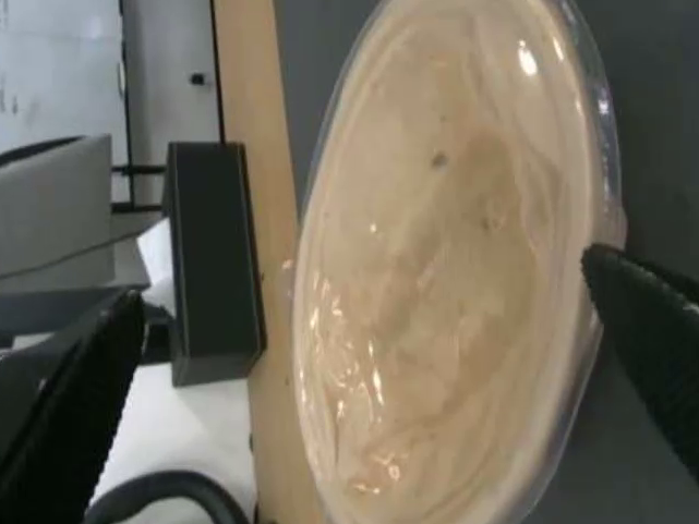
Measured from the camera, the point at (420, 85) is 187 millimeters away.
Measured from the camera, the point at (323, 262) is 251 millimeters away.
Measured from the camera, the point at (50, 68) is 2399 millimeters away.
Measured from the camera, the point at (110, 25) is 2575 millimeters away.
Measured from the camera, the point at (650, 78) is 179 millimeters away.
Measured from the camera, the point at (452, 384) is 202 millimeters away.
